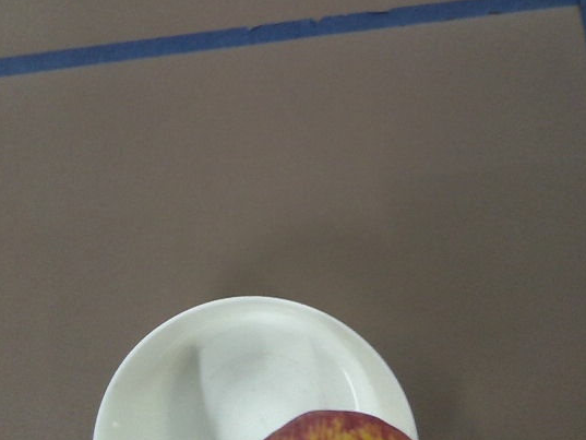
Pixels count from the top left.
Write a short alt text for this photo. A partly visible red and yellow fruit with a white dish on a brown surface marked with blue tape.
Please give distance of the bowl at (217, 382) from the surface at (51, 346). 3.3 inches
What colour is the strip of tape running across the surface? Blue
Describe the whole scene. A round white dish sits on a plain brownish surface, cut off by the bottom of the photo. Part of a red and yellow fruit, which looks like an apple, shows at the bottom edge. A strip of blue tape crosses the surface near the top.
